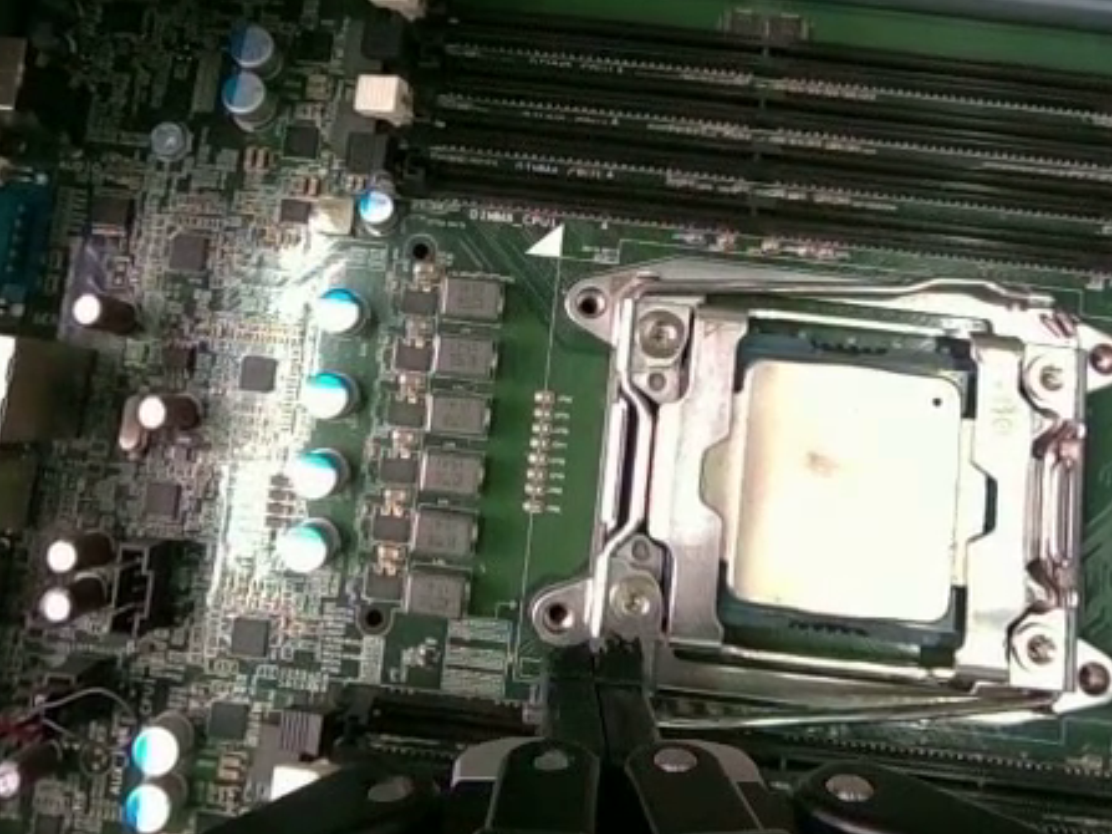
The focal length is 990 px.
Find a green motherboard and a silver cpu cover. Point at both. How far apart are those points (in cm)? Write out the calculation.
Green motherboard: pixel (207, 220), depth: about 18.4 cm
Silver cpu cover: pixel (844, 464), depth: about 16.9 cm
Gap across the image: about 12.2 cm
Depth gap = 18.4 - 16.9 = 1.5 cm
Straight-line distance = sqrt(gap across the image^2 + depth gap^2) = sqrt(12.2^2 + 1.5^2) = 12.3 cm
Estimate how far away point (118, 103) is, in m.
0.187
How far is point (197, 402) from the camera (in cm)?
18.0
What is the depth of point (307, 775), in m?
0.152
